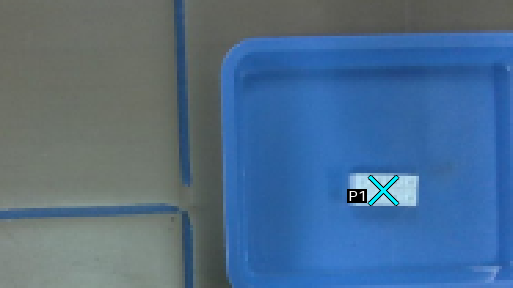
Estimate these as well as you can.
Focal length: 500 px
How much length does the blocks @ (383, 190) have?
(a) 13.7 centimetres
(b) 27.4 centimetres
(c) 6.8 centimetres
(c) 6.8 centimetres
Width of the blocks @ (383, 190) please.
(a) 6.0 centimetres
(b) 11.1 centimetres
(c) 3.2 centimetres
(c) 3.2 centimetres
